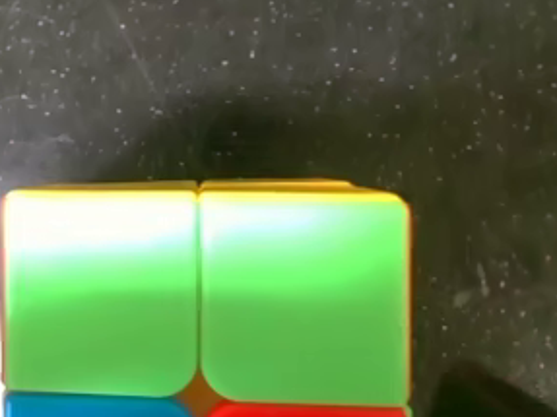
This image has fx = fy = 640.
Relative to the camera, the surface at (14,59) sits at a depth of 123 mm.
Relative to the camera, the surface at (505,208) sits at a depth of 135 mm.
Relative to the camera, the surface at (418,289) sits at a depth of 134 mm.
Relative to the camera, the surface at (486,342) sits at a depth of 136 mm.
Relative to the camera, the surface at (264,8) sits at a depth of 129 mm.
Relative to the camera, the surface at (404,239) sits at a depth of 82 mm.
